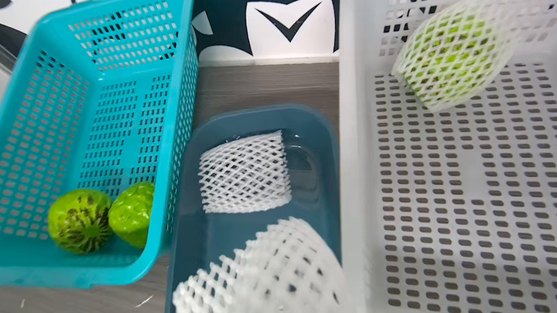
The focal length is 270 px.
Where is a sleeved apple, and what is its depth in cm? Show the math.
Pixel: (452, 56)
Opposite edges: (414, 94), (502, 8)
Size in pixels = √((502 − 414)² + (94 − 8)²) = 123 px
Physical size ≈ 12.0 cm
Depth = focal length × physical size ÷ size in pixels = 270 × 12.0 ÷ 123 = 26.3 cm
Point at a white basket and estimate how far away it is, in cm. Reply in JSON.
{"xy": [352, 143], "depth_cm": 20.5}
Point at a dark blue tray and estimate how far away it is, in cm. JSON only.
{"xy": [173, 268], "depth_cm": 25.1}
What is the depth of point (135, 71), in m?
0.45
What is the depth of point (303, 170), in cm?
31.9
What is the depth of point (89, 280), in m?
0.23
